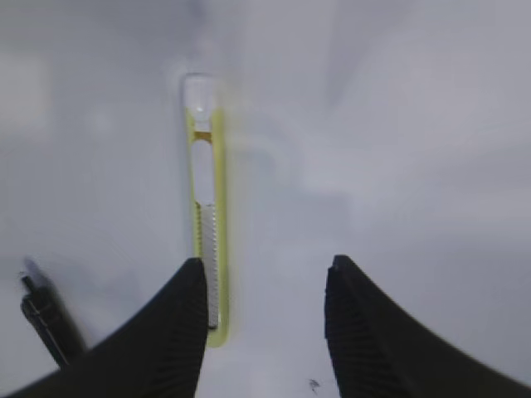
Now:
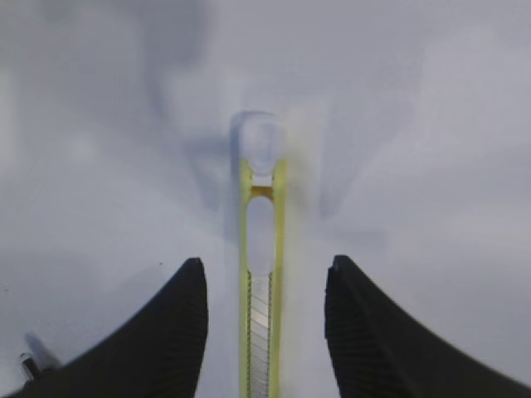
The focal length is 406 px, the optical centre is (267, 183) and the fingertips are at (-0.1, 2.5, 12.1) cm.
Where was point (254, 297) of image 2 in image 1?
[203, 224]
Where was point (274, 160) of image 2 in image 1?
[210, 110]
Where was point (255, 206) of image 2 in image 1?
[197, 148]
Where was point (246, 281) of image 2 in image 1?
[194, 211]
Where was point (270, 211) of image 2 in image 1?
[210, 152]
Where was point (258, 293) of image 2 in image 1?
[206, 221]
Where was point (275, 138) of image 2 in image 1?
[210, 92]
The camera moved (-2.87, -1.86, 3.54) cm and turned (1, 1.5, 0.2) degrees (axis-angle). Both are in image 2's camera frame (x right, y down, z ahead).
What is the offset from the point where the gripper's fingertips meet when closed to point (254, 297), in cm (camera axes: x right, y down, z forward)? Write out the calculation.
Match in image 1: (203, 224)
Lens distortion: small
Without the rotation = (203, 224) rotated by (-1, -1.5, -0.2) degrees = (192, 232)
Disparity in y = 232 - 297 = -65 px
Pixels from centre = 232 - 183 = 49 px
Depth = (focal length · move down - pixels from centre · move ahead) / disparity = (406 · (-1.86) - 49 · 3.54) / (-65) = (-755.16 - 173.46) / (-65) = -928.62 / (-65) = 14.3 cm
Right of the camera = (x - centre x) · depth / focal length = (254 - 267) · 14.3 / 406 = -0.5 cm
Down from the camera = (y - centre y) · depth / focal length = (297 - 183) · 14.3 / 406 = 4.0 cm
Offset = (right, down, depth) - fingertips = (-0.5, 4.0, 14.3) - (-0.1, 2.5, 12.1) = (-0.4, 1.5, 2.2) cm
Is that point where the fingertips would close? no
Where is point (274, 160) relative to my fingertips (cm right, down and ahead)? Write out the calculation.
Match in image 1: (210, 110)
Lens distortion: small
Without the rotation = (210, 110) rotated by (-1, -1.5, -0.2) degrees = (199, 117)
Disparity in x = 199 - 274 = -75 px
Pixels from centre = 199 - 267 = -68 px
Depth = (focal length · move right - pixels from centre · move ahead) / disparity = (406 · (-2.87) - (-68) · 3.54) / (-75) = (-1165.22 - (-240.72)) / (-75) = -924.5 / (-75) = 12.3 cm
Right of the camera = (x - centre x) · depth / focal length = (274 - 267) · 12.3 / 406 = 0.2 cm
Down from the camera = (y - centre y) · depth / focal length = (160 - 183) · 12.3 / 406 = -0.7 cm
Offset = (right, down, depth) - fingertips = (0.2, -0.7, 12.3) - (-0.1, 2.5, 12.1) = (0.3, -3.2, 0.2) cm
Is that point where the fingertips would close? no
